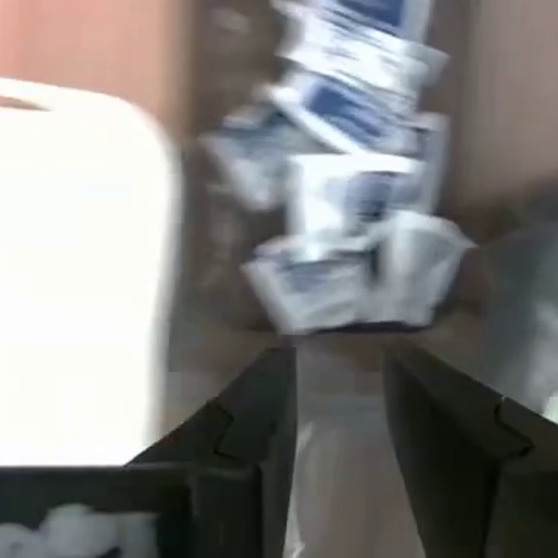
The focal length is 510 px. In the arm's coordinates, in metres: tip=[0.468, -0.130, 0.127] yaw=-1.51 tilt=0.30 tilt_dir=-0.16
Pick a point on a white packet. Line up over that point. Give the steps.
White packet: pixel (310, 292)
Going straight down, the gripper lands at: (309, 302)
Offset right in the picture ≈ 0.000 m
Offset up in the picture ≈ 0.005 m
Picture right, in the arm's axes = (cos(yaw), sin(yaw)) = (cos(-1.51), sin(-1.51)) = (0.061, -0.998)
Picture up, in the arm's axes = (-sin(yaw), cos(yaw)) = (0.998, 0.061)
Move = offset right · picture right + offset up · picture up = 0.000 · (0.061, -0.998) + 0.005 · (0.998, 0.061) = (0.005, 0.000) m
New position = tip + move = (0.468, -0.130) + (0.005, 0.000) = (0.473, -0.130) m
Distance to move = √(0.005² + 0.000²) = 0.005 m
Lined up before moving (within 0.02 m)? 0.005 < 0.02, so yes
